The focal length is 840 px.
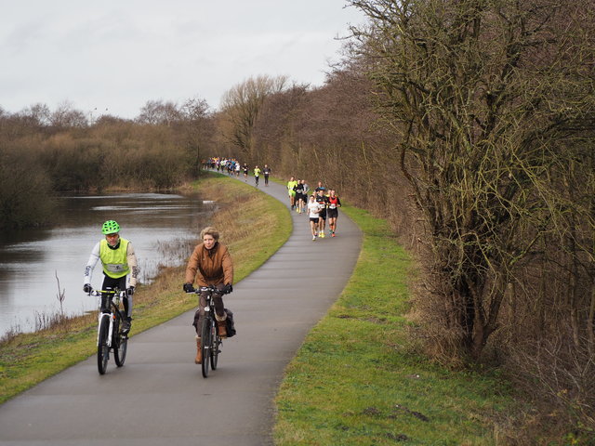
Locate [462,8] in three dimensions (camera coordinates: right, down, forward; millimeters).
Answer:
(2315, -3006, 11719)

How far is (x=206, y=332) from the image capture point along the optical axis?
10.2m

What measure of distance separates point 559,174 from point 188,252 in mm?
25932

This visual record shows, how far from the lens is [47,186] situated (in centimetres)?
5809

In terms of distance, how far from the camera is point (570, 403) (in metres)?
8.61

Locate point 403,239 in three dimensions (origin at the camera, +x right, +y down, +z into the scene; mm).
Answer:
(3809, 587, 30156)

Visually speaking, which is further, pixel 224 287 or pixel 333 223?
pixel 333 223

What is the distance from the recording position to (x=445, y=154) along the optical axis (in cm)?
1173

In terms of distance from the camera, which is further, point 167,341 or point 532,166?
point 167,341

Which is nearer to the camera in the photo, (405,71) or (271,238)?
(405,71)

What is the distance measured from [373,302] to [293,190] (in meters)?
28.8

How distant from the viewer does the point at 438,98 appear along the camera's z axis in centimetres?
1170

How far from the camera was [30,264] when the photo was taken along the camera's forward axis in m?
34.9

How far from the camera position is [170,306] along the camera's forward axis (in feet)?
64.3

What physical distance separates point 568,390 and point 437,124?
168 inches

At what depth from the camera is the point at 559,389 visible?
375 inches

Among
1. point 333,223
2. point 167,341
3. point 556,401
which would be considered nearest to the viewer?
point 556,401

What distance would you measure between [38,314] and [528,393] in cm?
1497

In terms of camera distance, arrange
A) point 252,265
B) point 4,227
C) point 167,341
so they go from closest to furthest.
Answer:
1. point 167,341
2. point 252,265
3. point 4,227

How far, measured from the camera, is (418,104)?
12.0 metres

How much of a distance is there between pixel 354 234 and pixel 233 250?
5.27m

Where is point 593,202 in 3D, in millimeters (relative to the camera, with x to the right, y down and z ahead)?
(4076, -288, 11500)

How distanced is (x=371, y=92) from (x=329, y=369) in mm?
4464
